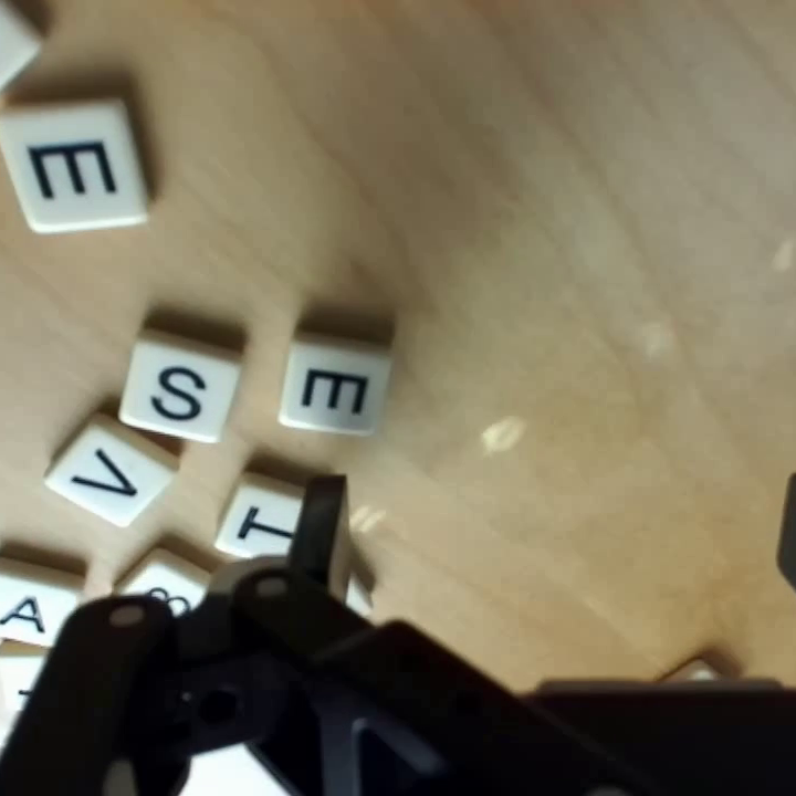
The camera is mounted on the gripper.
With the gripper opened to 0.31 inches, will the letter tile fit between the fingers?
No
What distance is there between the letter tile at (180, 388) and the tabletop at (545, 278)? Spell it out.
Three inches
